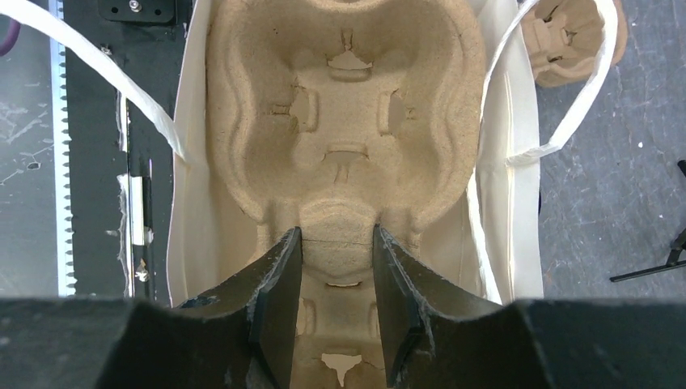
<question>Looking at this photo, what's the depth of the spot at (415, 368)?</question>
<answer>about 67mm</answer>
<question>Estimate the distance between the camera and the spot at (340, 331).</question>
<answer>about 167mm</answer>
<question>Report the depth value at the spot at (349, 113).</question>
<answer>about 169mm</answer>
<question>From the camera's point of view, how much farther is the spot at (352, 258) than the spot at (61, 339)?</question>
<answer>about 114mm</answer>
